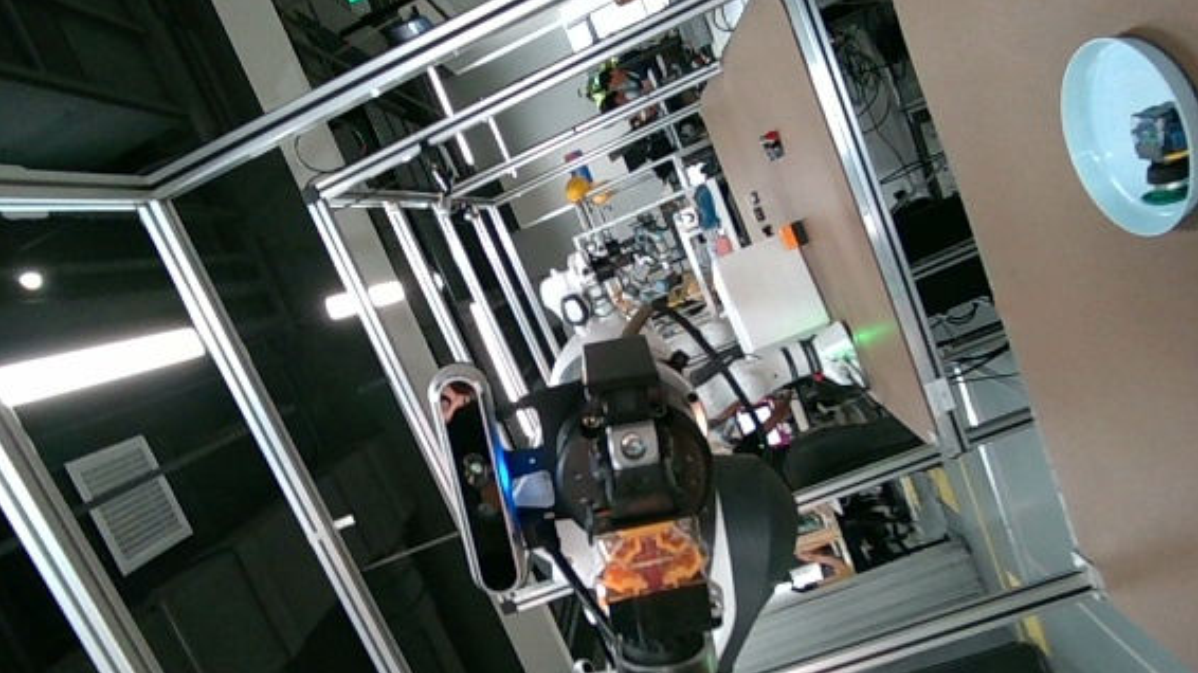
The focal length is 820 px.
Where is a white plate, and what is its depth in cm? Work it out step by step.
Location: (1116, 79)
Endpoints: (1104, 39), (1168, 229)
Size in pixels = √((1168 − 1104)² + (229 − 39)²) = 200 px
Actual size ≈ 17.7 cm
Depth = focal length × actual size / size in pixels = 820 × 17.7 / 200 = 72.6 cm
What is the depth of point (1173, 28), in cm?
64.6
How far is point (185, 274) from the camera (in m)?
1.335
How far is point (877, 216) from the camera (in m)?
1.850
